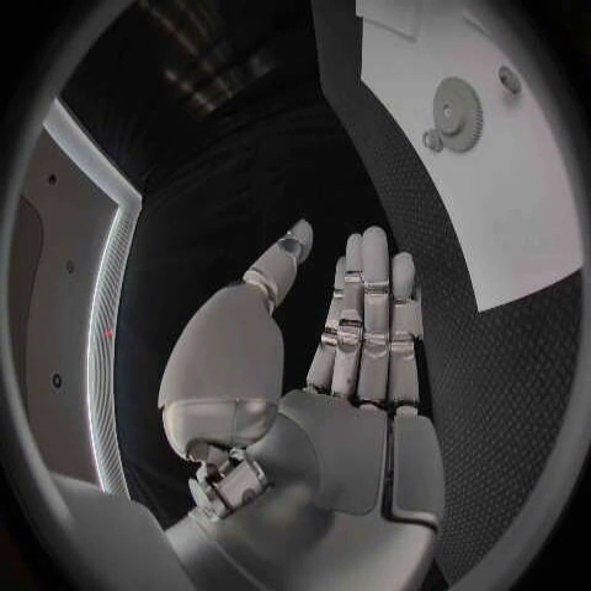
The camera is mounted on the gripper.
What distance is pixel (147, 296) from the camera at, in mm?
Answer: It's about 825 millimetres away.
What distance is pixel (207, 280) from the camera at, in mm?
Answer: It's about 723 millimetres away.
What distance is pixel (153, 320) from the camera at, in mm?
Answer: It's about 765 millimetres away.
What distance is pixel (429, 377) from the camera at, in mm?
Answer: It's about 230 millimetres away.
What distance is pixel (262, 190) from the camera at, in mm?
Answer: It's about 793 millimetres away.
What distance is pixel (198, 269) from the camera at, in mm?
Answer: It's about 778 millimetres away.
